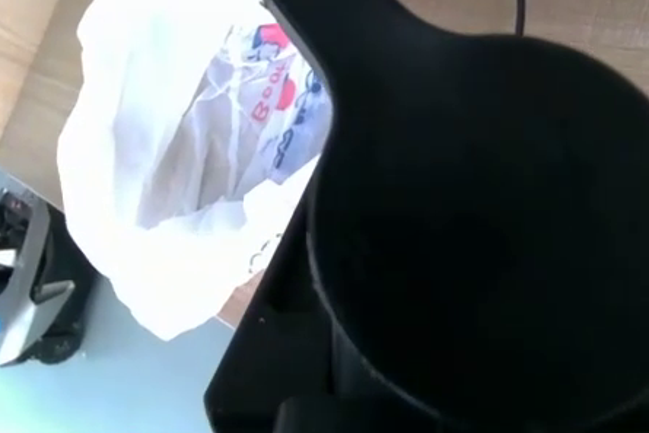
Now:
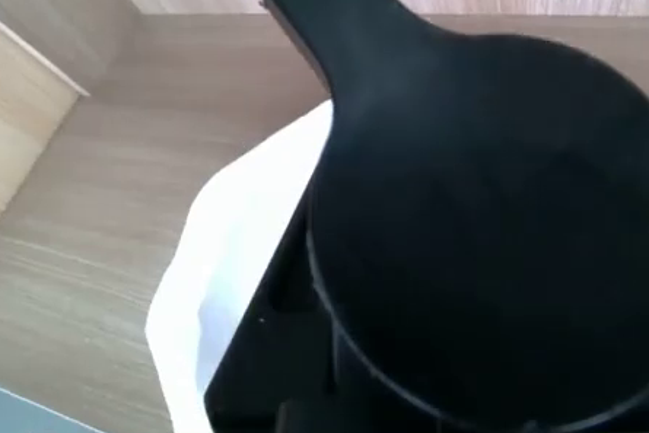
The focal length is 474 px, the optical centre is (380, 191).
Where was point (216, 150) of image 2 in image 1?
out of view
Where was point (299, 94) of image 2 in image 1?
out of view
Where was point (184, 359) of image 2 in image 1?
[93, 161]
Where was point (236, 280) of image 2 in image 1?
[140, 97]
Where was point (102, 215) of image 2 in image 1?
hidden
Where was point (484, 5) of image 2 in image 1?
out of view
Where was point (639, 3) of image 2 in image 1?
out of view
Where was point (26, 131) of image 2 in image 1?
out of view
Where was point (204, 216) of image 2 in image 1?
[95, 35]
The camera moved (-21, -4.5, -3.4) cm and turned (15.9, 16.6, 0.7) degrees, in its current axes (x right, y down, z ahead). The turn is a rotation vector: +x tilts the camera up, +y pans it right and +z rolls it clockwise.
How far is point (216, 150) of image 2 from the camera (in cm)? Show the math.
In image 1: out of view, so can't triangulate
Depth ≈ 51.4 cm
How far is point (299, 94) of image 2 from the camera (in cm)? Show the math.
In image 1: out of view, so can't triangulate
Depth ≈ 52.1 cm
